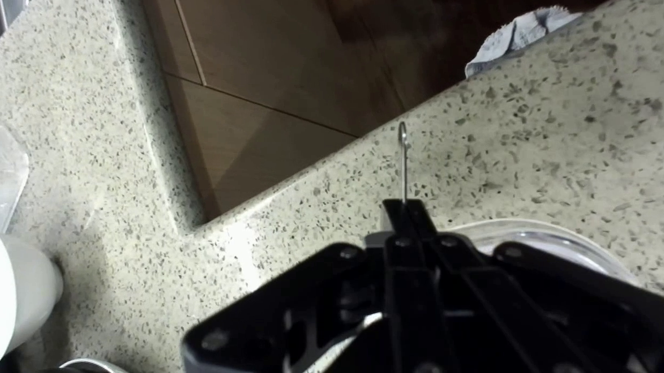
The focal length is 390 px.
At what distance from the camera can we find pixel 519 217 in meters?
0.207

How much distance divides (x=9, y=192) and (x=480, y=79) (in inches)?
20.15

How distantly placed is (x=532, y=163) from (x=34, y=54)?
51.2 cm

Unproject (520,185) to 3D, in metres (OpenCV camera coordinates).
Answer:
(0.100, -0.001, 0.207)

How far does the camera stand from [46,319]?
409 mm

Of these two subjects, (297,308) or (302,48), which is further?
(302,48)

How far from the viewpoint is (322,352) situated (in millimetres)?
112

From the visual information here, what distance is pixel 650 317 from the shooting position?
0.092m

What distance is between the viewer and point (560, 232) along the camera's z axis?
19.7 centimetres

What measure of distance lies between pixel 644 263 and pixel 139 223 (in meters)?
0.357

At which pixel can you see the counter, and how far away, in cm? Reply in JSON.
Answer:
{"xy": [552, 157], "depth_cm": 20.1}

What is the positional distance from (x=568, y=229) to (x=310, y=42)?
30.71 inches

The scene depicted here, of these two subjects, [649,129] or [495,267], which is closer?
[495,267]

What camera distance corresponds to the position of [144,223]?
0.345m

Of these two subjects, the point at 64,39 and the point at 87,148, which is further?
the point at 64,39

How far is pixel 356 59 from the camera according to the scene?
1.176 meters

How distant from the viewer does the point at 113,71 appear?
37.4 centimetres

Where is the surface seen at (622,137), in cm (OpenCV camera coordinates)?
(13.9, -2.4, 18.8)
